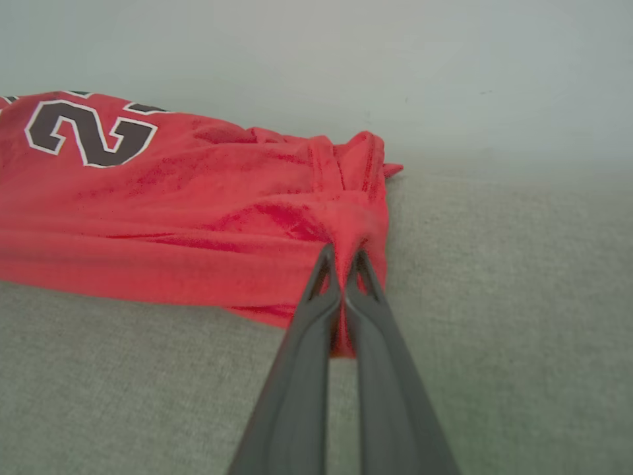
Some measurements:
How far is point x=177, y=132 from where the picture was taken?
roughly 0.232 meters
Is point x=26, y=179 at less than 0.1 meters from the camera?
no
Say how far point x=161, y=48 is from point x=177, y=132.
roughly 0.167 meters
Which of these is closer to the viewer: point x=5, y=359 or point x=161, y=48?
point x=5, y=359
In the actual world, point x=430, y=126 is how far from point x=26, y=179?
roughly 0.338 meters
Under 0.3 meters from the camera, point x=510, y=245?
yes
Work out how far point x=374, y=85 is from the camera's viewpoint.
roughly 0.306 meters
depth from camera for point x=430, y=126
roughly 0.326 meters
